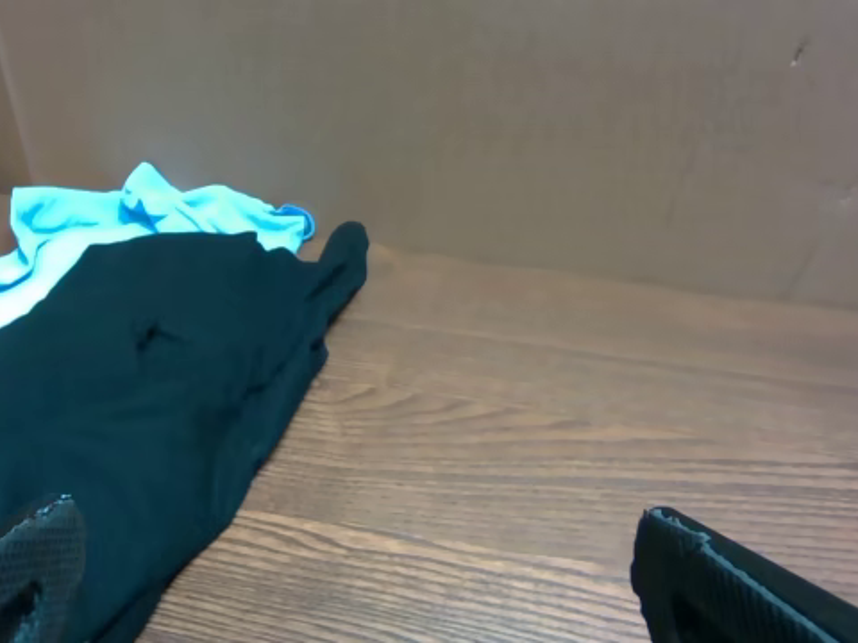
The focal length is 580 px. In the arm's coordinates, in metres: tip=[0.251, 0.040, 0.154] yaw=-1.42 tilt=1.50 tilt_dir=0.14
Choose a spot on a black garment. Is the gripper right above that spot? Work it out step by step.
Black garment: at (117, 402)
Going straight down, the gripper lands: below the image
Offset right in the image: about -0.121 m
Offset up in the image: about 0.183 m
Image right, in the arm's axes = (cos(yaw), sin(yaw)) = (cos(-1.42), sin(-1.42)) = (0.150, -0.989)
Image up, in the arm's axes = (-sin(yaw), cos(yaw)) = (0.989, 0.150)
Move = offset right * image right + offset up * image up = -0.121 * (0.150, -0.989) + 0.183 * (0.989, 0.150) = (0.163, 0.147) m
Goal = tip + move = (0.251, 0.040) + (0.163, 0.147) = (0.414, 0.187) m
Distance to move = sqrt(0.163^2 + 0.147^2) = 0.219 m
Lined up (within 0.02 m)? 0.219 >= 0.02, so no
